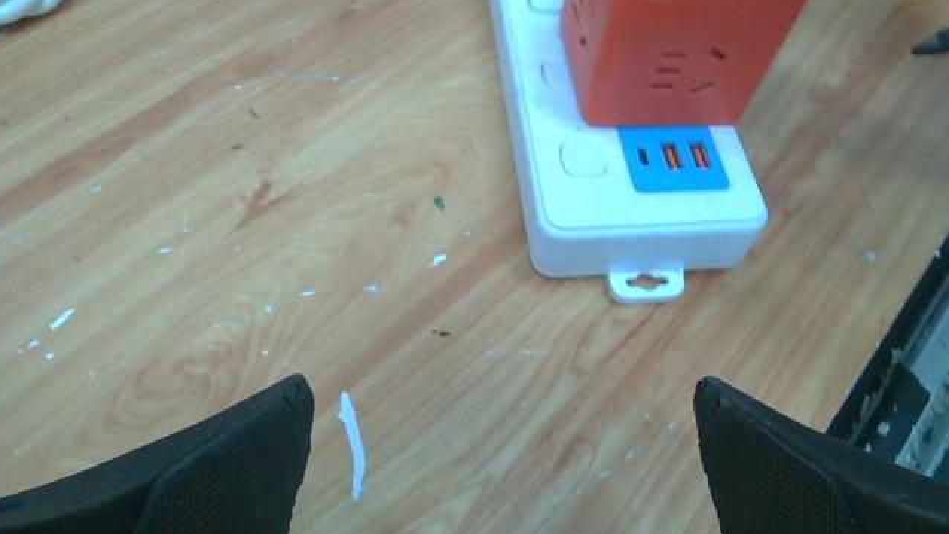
Q1. If you cut the photo in half but wanted to keep the red-orange cube socket, which half would you keep, left or right?
A1. Right.

Q2. To slide the white power strip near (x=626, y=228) away from the centre of the photo, which side of it should I push, right or left?
A2. Left.

Q3. Would the red-orange cube socket survive a crop that discards the right half of the image?
A3. No.

Q4. If this photo were rotated 90 degrees clockwise, would the white power strip end up nearer the top or bottom?
A4. Bottom.

